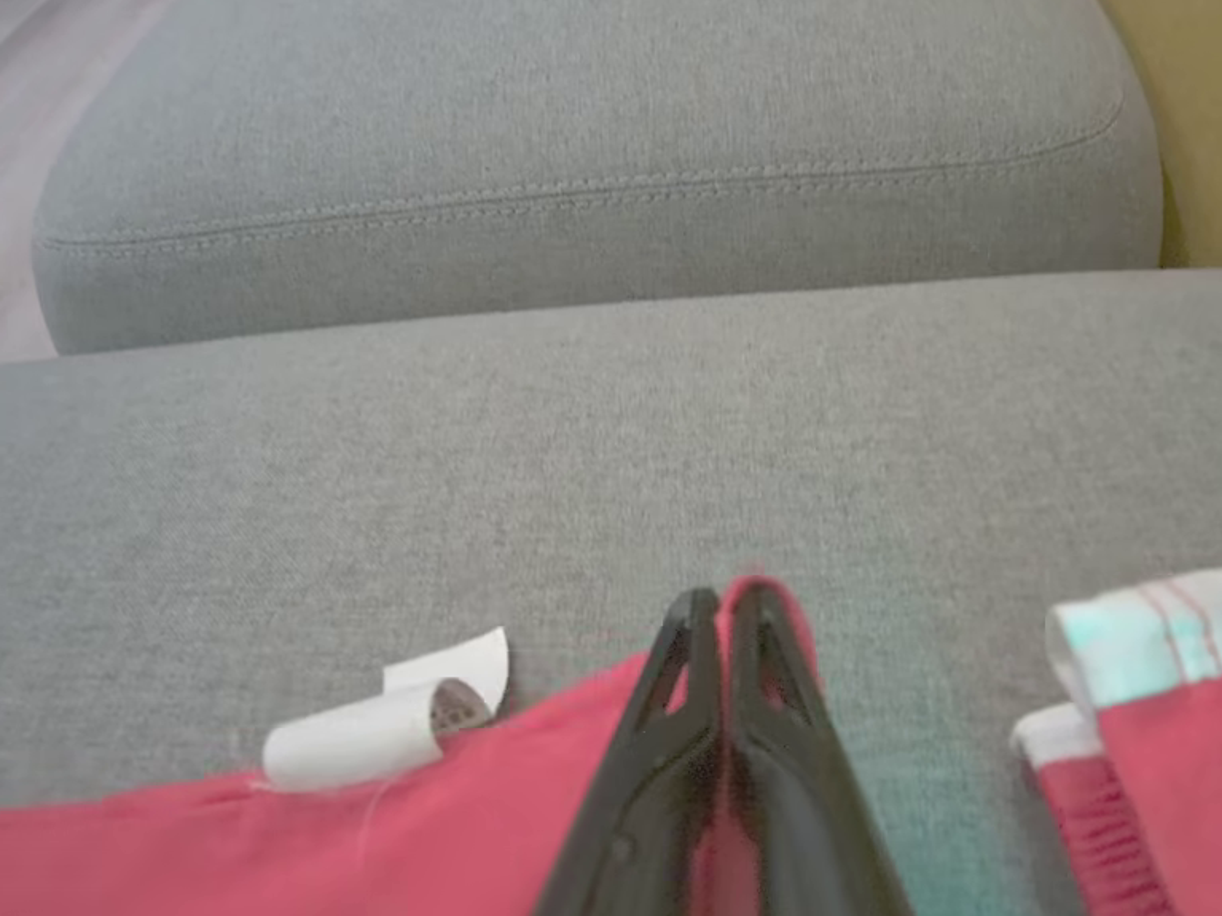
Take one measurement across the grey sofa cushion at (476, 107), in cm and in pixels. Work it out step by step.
Actual size ≈ 48.8 cm
Edge pixels: (73, 140), (1124, 56)
Size in pixels = sqrt((1124 - 73)^2 + (140 - 56)^2) = 1054 px
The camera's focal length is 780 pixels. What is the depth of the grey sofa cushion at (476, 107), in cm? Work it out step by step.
Distance = focal length * actual size / size in pixels = 780 * 48.8 / 1054 = 36.1 cm
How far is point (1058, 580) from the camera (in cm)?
15.6
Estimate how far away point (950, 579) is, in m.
0.158
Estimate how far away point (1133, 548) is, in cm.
16.0
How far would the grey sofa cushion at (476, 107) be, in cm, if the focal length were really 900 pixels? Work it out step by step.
Distance = focal length * actual size / size in pixels = 900 * 48.8 / 1054 = 41.7 cm
